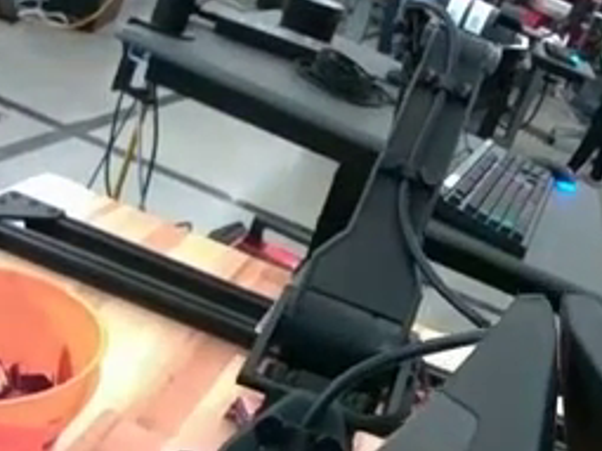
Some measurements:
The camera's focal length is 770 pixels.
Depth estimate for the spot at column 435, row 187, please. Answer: The spot at column 435, row 187 sits about 43.6 cm away.
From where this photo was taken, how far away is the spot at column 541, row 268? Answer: Roughly 106.4 cm from the viewpoint.
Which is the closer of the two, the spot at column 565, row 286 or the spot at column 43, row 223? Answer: Should be the spot at column 43, row 223.
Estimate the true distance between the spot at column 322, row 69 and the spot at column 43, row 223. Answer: Estimated: 52.5 cm.
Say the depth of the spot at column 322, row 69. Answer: The depth is 122.1 cm.
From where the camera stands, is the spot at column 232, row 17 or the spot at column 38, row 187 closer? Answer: The spot at column 38, row 187, I think.
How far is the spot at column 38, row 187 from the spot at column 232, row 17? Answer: I'd say 53.7 cm.
